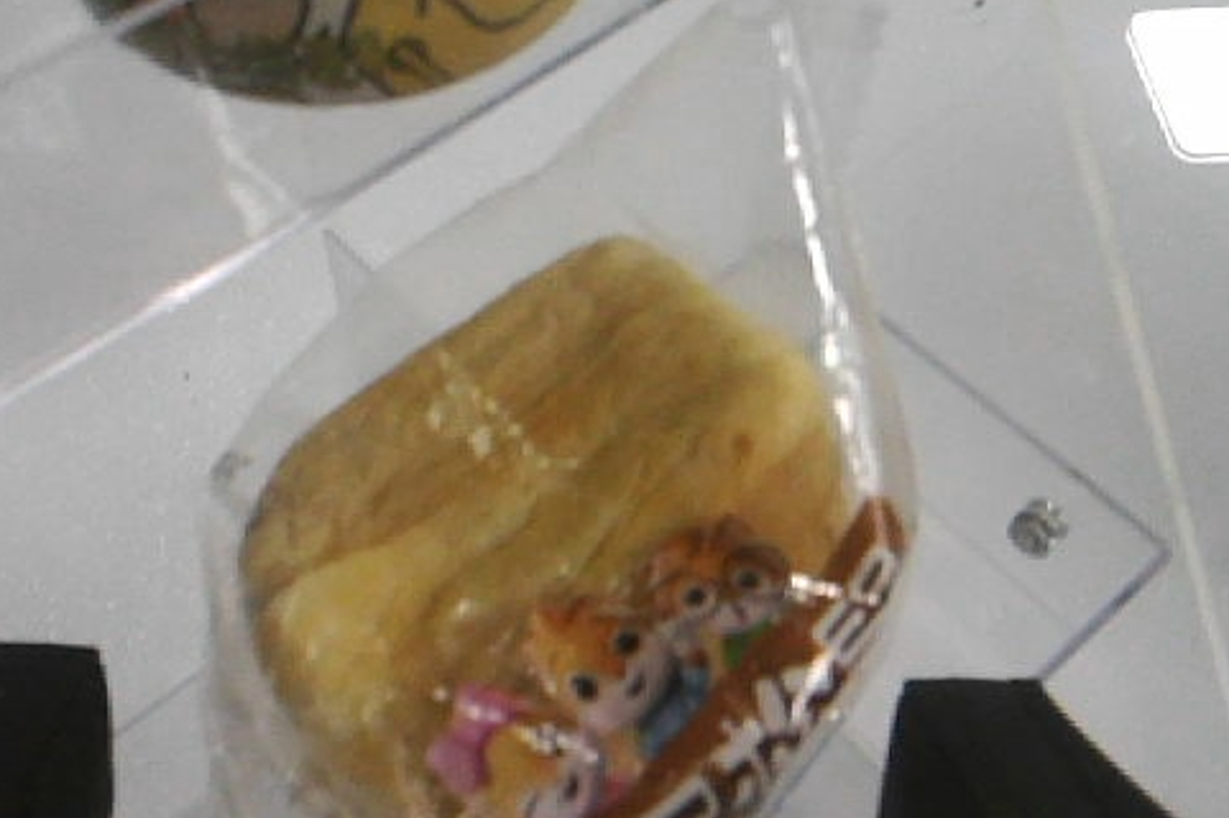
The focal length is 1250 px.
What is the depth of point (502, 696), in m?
0.121
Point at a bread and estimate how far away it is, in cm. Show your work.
Position in the image: (609, 412)
Edge pixels: (307, 753), (748, 316)
Size in pixels = √((748 − 307)² + (753 − 316)²) = 621 px
Actual size ≈ 7.1 cm
Depth = focal length × actual size / size in pixels = 1250 × 7.1 / 621 = 14.3 cm
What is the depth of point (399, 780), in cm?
12.1
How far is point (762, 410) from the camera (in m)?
0.138
